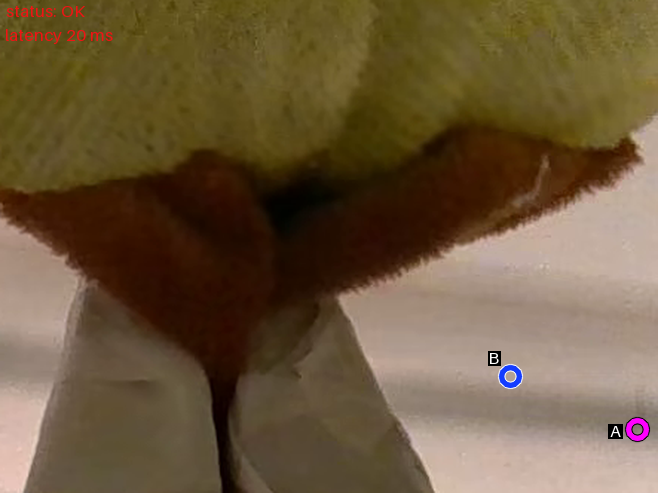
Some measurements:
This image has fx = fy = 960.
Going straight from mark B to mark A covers 1.6 inches.
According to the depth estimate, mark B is 10.6 inches from the camera.
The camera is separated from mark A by 11.2 inches.
